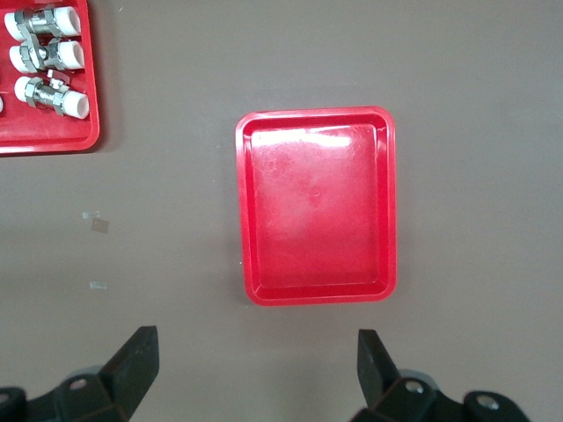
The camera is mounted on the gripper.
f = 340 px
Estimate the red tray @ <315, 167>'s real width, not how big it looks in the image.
26.1 cm
